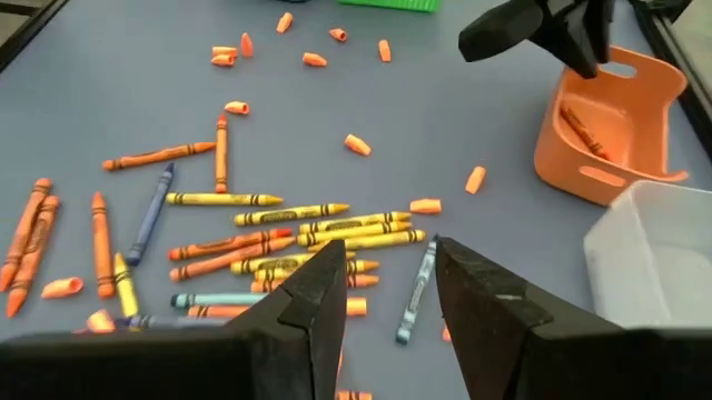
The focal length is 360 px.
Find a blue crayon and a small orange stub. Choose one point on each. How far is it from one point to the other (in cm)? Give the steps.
Blue crayon: pixel (137, 250), depth ≈ 26.5 cm
Small orange stub: pixel (426, 206), depth ≈ 30.0 cm
Offset across the image ≈ 22.1 cm
Depth offset = 30.0 − 26.5 = 3.5 cm
Total distance = √(offset across the image² + depth offset²) = √(22.1² + 3.5²) = 22.4 cm
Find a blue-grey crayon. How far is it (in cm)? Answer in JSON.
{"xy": [184, 300], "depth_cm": 24.9}
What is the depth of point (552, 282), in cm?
28.0
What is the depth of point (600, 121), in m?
0.375
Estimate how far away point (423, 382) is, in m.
0.237
